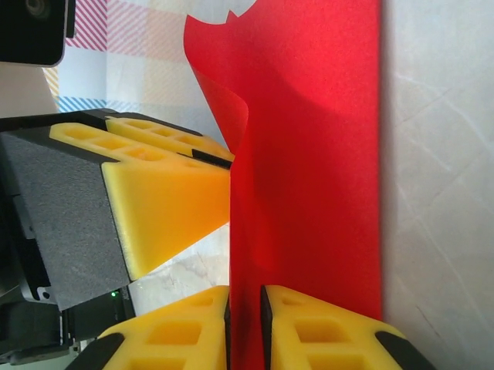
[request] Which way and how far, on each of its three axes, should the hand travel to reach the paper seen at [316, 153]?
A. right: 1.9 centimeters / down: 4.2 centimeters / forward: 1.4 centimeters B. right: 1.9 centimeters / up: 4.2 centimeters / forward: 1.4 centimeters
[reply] B.
